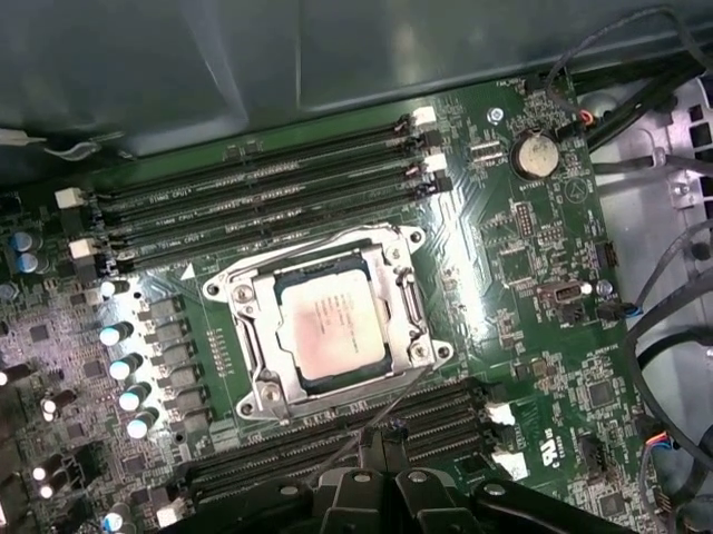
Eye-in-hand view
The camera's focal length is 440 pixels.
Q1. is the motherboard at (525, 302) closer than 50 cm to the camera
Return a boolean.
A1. true

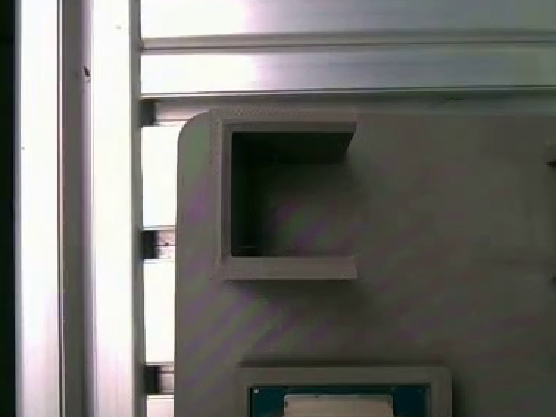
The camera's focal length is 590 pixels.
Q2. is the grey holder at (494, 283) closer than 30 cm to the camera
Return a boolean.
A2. true

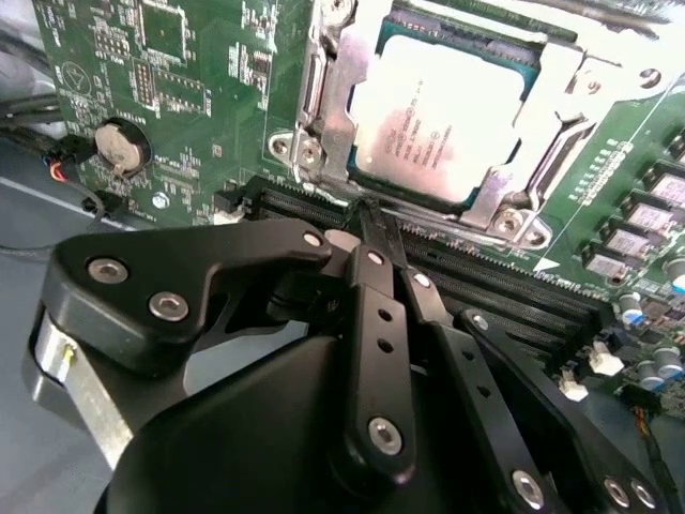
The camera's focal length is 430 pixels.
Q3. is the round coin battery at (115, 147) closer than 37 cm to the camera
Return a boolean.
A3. true

